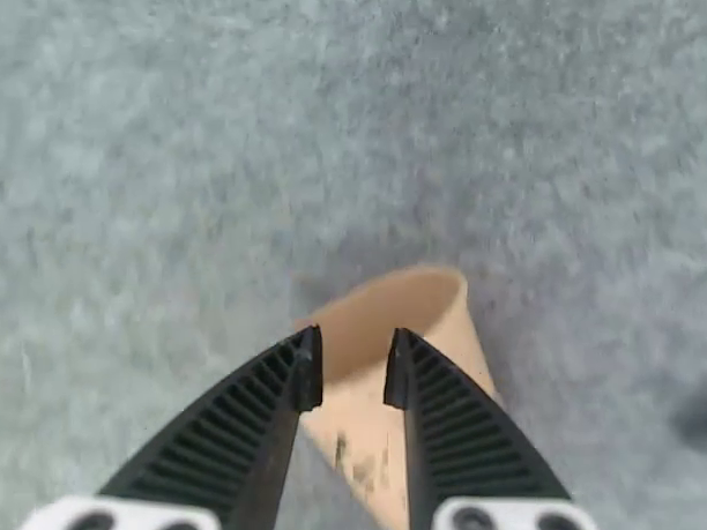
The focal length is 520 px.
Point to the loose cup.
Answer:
[443, 334]

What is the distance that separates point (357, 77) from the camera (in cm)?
20.1

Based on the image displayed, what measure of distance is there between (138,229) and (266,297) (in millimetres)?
57

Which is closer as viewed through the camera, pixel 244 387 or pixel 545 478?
pixel 545 478

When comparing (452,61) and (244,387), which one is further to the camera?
(452,61)

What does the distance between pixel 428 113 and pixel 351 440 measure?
124mm

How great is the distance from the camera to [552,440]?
21.6cm

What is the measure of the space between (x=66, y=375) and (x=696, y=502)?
0.883 feet

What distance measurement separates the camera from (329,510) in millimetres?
220

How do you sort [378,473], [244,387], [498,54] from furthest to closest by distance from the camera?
[498,54] → [378,473] → [244,387]

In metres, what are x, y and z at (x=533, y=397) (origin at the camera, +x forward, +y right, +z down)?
(0.215, 0.074, 0.055)

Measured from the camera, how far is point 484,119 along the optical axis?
0.202 metres

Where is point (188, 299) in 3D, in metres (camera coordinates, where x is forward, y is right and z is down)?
(0.211, -0.066, 0.014)

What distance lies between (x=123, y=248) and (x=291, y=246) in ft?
0.219

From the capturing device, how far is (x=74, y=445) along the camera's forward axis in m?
0.219

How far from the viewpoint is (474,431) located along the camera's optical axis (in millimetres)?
96

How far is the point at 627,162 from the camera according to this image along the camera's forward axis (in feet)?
0.668

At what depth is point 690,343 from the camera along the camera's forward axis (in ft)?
0.695
